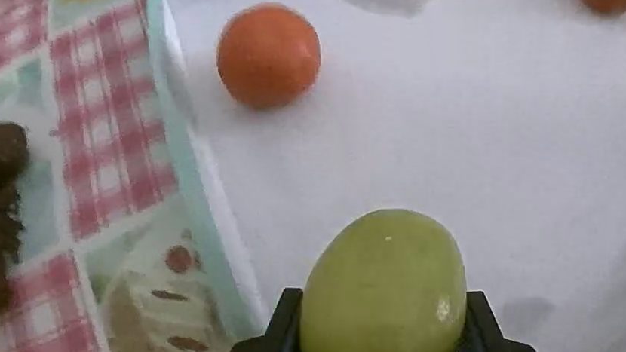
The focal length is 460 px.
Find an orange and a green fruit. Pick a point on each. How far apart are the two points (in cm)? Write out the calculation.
Orange: at (266, 59), depth ~ 15.3 cm
Green fruit: at (384, 297), depth ~ 8.9 cm
Gap in the image plane ~ 7.6 cm
Depth gap = 15.3 - 8.9 = 6.4 cm
Straight-line distance = sqrt(gap in the image plane**2 + depth gap**2) = sqrt(7.6**2 + 6.4**2) = 9.9 cm
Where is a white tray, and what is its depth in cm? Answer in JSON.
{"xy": [610, 195], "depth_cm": 16.5}
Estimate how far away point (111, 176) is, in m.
0.164
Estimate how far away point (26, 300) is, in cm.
13.6
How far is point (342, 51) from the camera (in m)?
0.192
